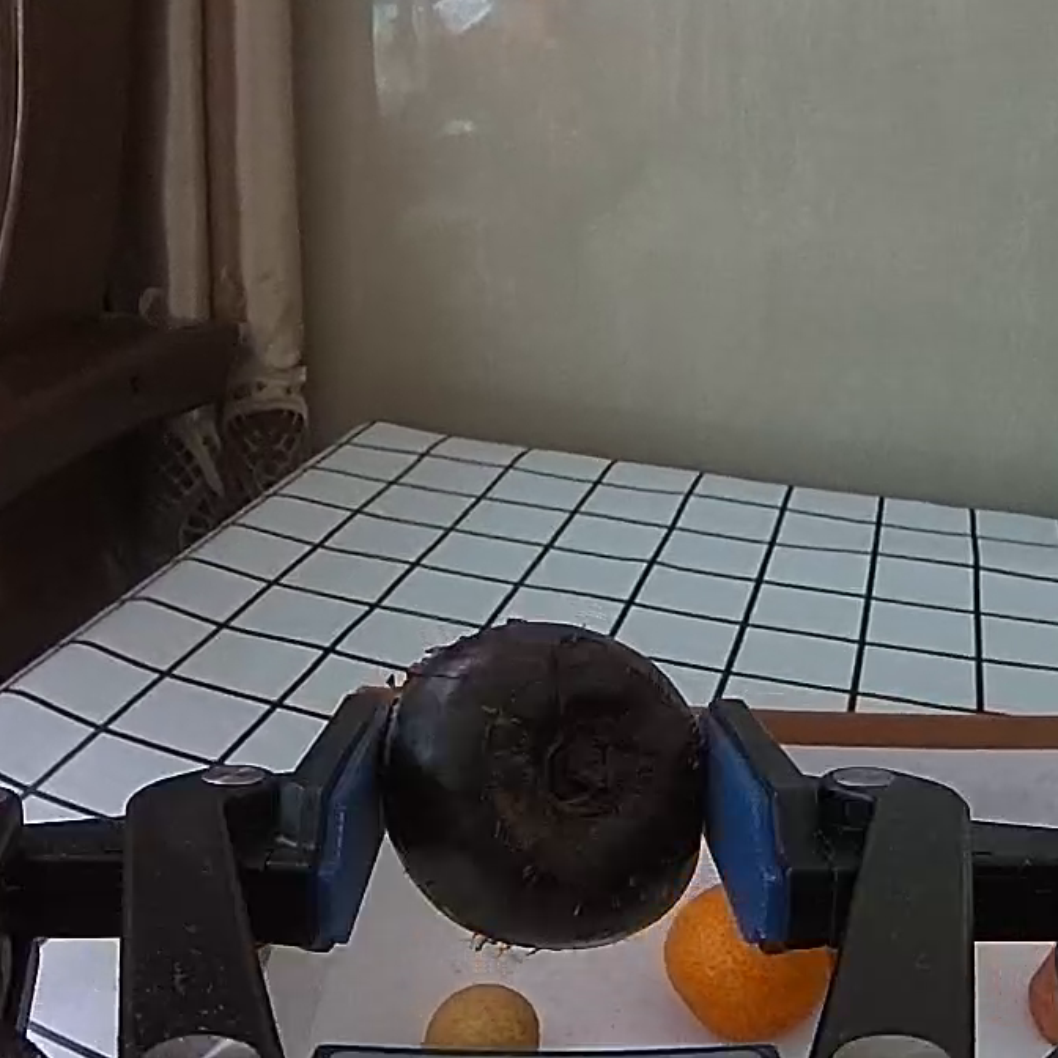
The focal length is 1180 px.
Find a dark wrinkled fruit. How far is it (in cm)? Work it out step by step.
Pixel: (543, 765)
Edges: (542, 624), (542, 947)
Size in pixels = 947 - 624 = 323 px
Physical size ≈ 3.6 cm
Depth = focal length * physical size / size in pixels = 1180 * 3.6 / 323 = 13.2 cm
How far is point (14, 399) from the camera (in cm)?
48.1
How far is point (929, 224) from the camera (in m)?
0.58
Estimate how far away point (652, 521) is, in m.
0.56
